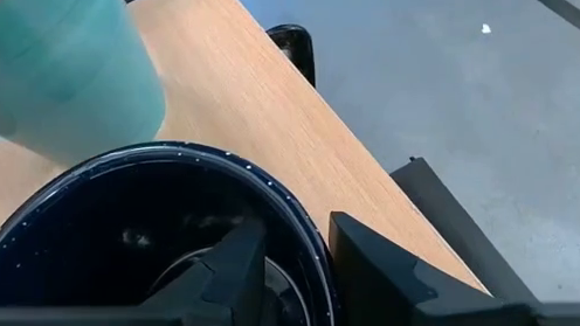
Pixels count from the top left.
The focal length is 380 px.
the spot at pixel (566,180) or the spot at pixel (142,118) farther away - the spot at pixel (566,180)
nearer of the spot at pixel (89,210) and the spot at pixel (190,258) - the spot at pixel (89,210)
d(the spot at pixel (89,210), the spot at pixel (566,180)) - 136.6 centimeters
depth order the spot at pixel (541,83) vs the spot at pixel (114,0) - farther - the spot at pixel (541,83)
